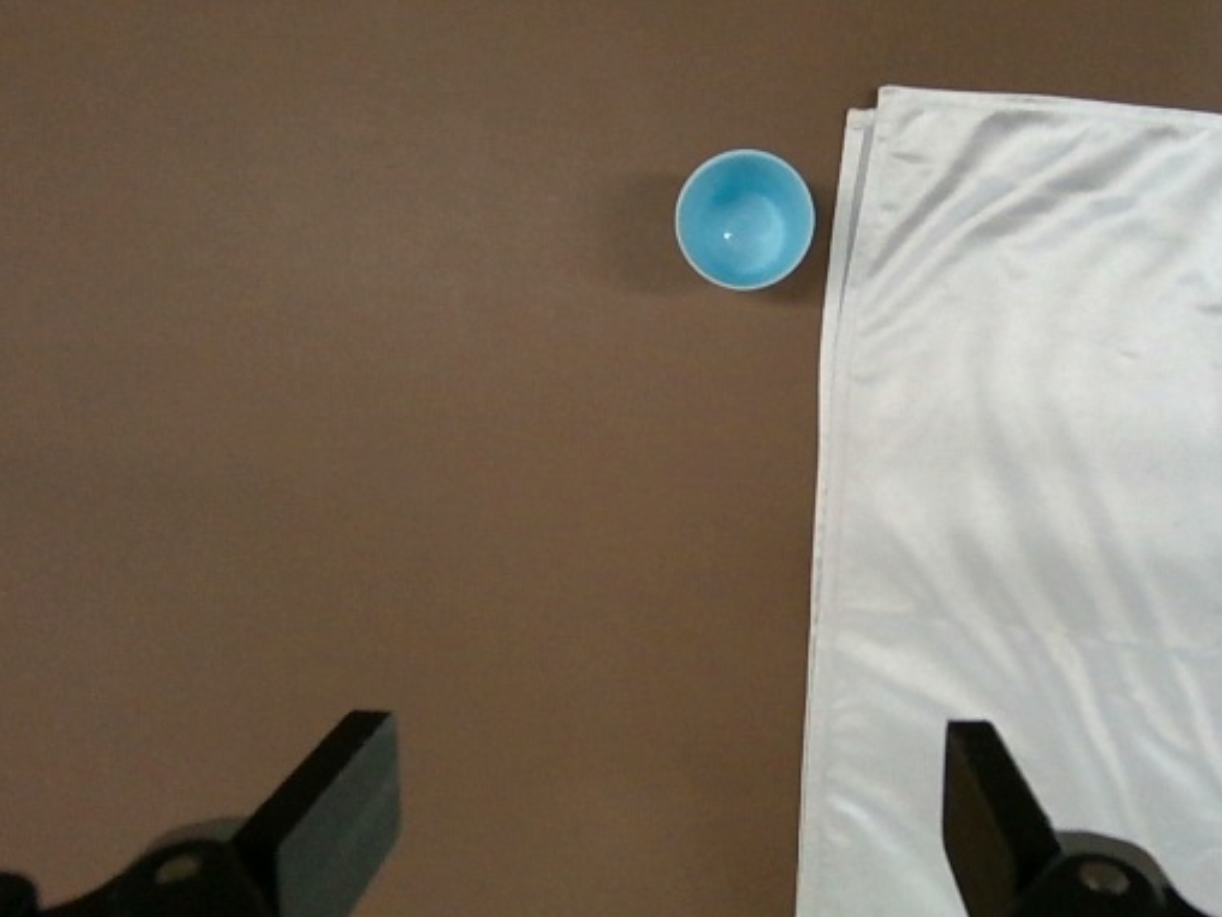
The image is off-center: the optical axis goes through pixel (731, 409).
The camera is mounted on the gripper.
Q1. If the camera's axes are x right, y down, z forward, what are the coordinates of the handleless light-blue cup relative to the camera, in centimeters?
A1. 0.7, -12.7, 58.6

